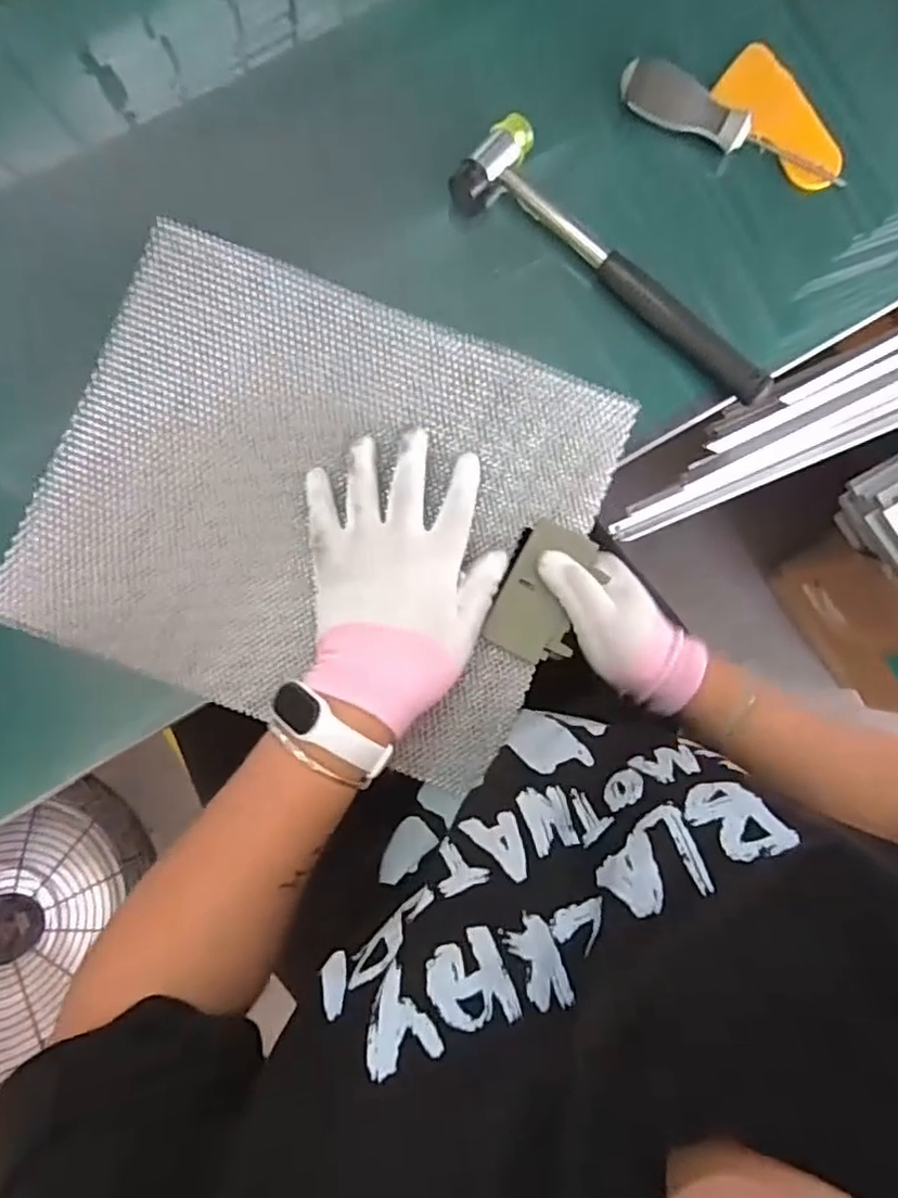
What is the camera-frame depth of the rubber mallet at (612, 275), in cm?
43.1
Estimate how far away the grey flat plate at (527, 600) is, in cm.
42.3
